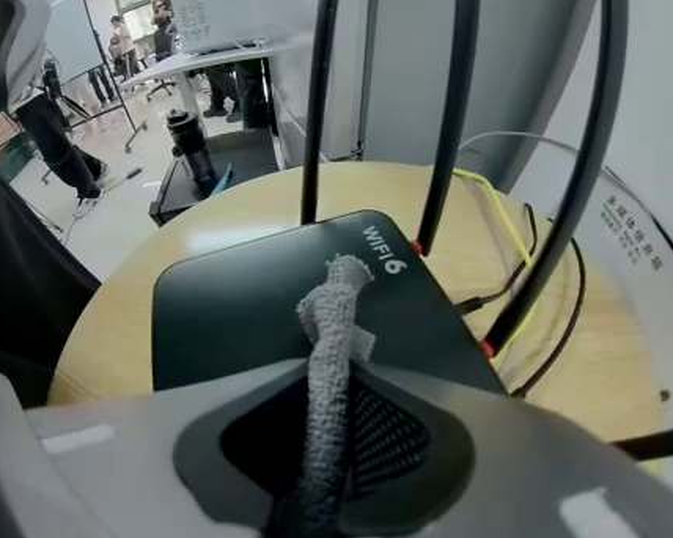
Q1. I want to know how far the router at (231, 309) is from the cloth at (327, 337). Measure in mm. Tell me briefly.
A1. Somewhere around 64 millimetres.

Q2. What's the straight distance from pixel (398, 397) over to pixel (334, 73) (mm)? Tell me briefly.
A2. roughly 322 millimetres

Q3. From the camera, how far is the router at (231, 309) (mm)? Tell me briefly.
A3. The depth is 131 millimetres.

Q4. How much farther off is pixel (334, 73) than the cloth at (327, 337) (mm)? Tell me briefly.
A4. By about 132 millimetres.

